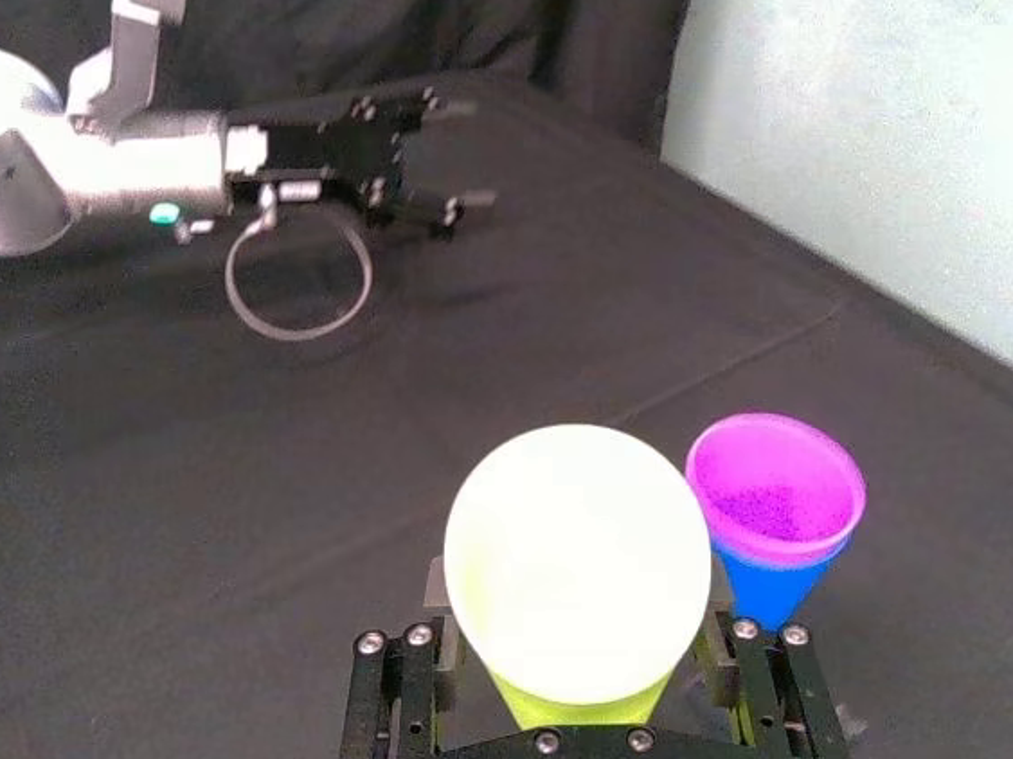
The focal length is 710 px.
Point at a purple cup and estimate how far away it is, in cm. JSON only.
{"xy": [776, 482], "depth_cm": 30.3}
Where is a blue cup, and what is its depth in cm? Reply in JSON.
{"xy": [774, 585], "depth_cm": 25.8}
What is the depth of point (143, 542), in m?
0.35
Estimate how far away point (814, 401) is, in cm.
43.2
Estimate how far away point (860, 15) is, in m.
0.75
